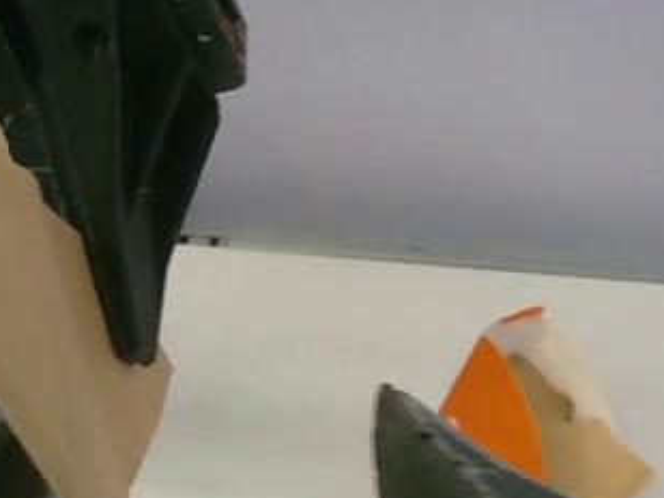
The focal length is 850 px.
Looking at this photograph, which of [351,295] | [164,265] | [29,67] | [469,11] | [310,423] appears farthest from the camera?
[351,295]

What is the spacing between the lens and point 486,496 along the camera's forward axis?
98 mm

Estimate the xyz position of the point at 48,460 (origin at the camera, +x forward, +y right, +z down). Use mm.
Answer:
(130, -46, 34)

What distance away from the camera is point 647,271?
897 mm

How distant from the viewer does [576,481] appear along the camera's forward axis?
0.569m

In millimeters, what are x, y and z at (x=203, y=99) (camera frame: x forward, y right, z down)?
(233, -36, -41)

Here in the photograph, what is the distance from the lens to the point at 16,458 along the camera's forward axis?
0.122 m

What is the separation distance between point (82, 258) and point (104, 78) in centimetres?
4.3

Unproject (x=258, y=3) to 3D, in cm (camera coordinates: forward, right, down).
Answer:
(71.2, -6.2, -20.5)

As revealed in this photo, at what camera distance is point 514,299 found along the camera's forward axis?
0.788 metres

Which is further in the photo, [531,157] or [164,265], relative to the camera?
[531,157]

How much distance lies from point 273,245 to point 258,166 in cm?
9.5

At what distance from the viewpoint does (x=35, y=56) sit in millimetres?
183

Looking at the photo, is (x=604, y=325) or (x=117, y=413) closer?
(x=117, y=413)

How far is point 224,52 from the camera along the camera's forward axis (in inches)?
8.80

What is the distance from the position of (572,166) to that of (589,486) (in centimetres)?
34.7

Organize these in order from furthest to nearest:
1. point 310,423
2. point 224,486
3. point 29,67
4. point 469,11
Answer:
point 469,11 → point 310,423 → point 224,486 → point 29,67

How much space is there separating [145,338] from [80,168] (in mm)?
46

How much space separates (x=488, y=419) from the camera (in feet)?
1.906

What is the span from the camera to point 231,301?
0.757 m

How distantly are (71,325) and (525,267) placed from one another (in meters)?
0.753

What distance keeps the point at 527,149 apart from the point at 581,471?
33.5 cm

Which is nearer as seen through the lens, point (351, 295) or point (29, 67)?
point (29, 67)
